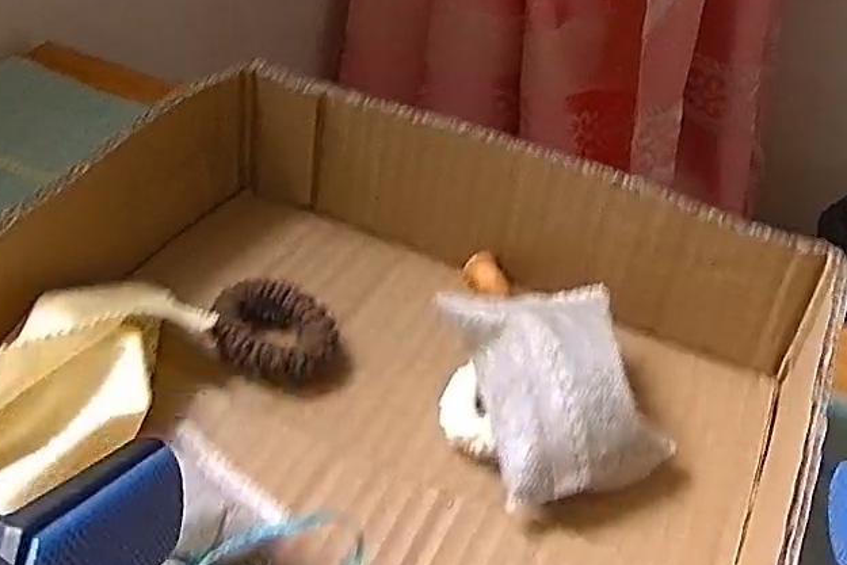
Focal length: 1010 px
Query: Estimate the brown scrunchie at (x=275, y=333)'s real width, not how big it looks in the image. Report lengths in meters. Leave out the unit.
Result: 0.043
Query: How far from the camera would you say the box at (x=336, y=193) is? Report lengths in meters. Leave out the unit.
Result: 0.414
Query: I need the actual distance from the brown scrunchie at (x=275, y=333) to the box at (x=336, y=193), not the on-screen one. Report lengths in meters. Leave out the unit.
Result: 0.086
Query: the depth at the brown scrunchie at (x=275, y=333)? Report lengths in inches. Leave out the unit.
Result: 13.6
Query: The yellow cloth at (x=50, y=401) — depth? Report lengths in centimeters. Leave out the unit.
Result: 27.8
